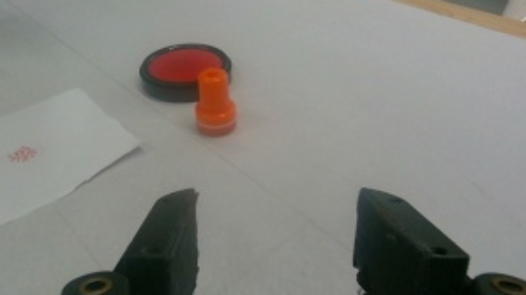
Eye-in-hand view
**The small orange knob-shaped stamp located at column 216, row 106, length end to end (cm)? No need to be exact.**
about 4 centimeters

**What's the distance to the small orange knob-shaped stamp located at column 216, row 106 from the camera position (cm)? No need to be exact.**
about 24 centimeters

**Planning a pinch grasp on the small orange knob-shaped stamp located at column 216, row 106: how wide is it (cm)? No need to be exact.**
about 2 centimeters

